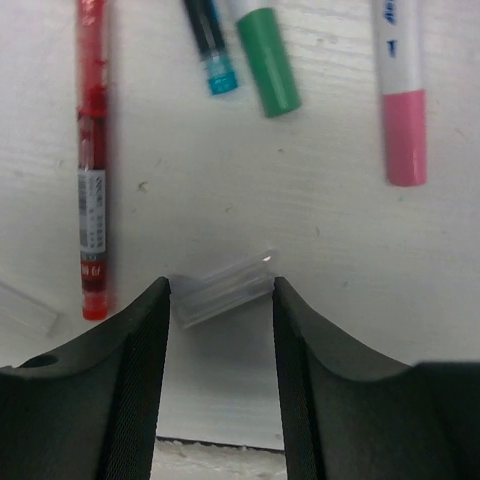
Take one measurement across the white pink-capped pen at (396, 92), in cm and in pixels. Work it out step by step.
Physical span ≈ 1.2 cm
Opposite edges: (382, 94), (424, 91)
Span in pixels = √((424 − 382)² + (94 − 91)²) = 42 px
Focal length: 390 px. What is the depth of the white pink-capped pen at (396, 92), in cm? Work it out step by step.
Distance from the camera = focal length × physical span / span in pixels = 390 × 1.2 / 42 = 11.1 cm
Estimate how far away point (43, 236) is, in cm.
14.7
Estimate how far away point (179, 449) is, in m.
0.176
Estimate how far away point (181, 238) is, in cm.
14.6
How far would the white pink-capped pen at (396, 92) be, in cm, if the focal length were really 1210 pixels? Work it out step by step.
Distance from the camera = focal length × physical span / span in pixels = 1210 × 1.2 / 42 = 34.6 cm
